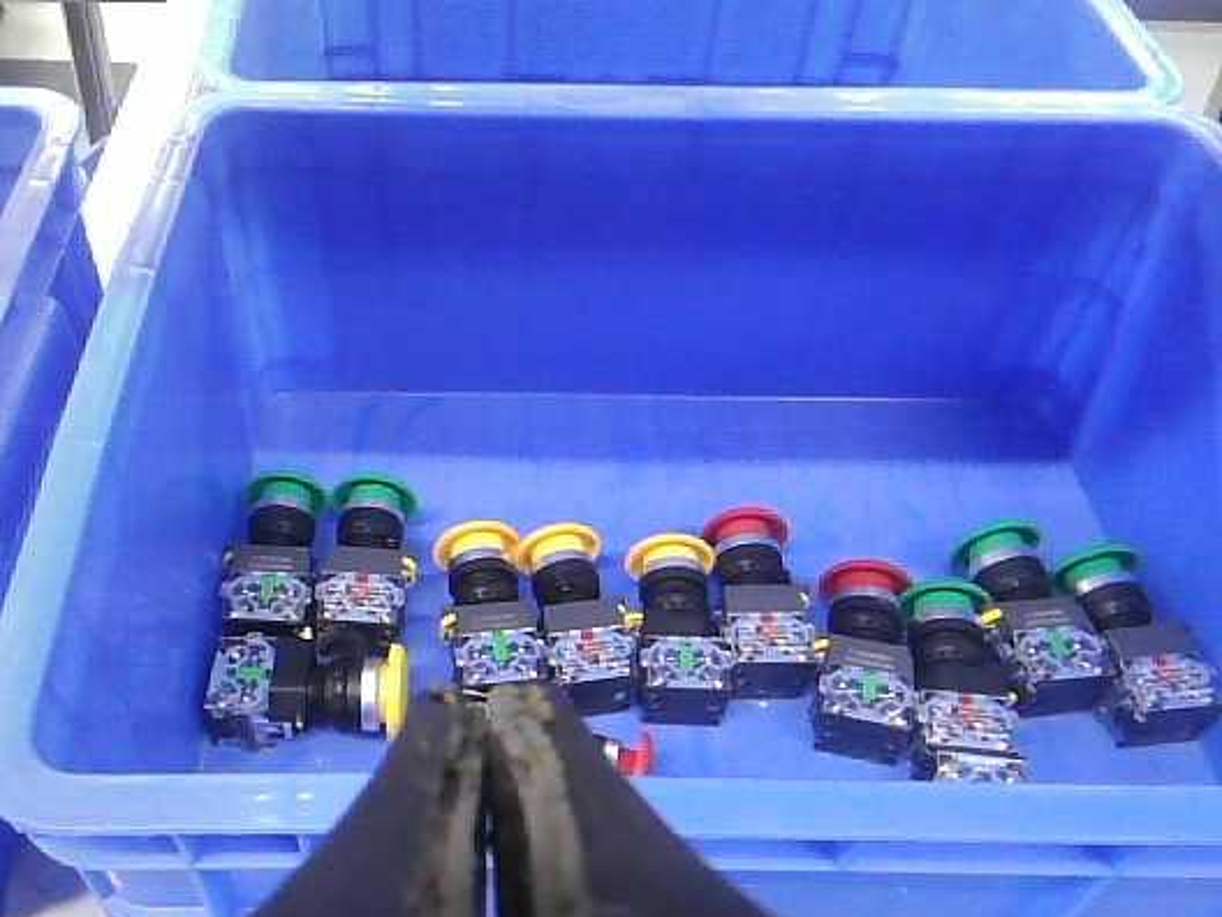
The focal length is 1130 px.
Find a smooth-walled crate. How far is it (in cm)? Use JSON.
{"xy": [936, 45], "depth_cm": 70.8}
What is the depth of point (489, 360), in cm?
56.4
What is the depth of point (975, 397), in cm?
58.2
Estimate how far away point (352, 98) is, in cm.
47.0
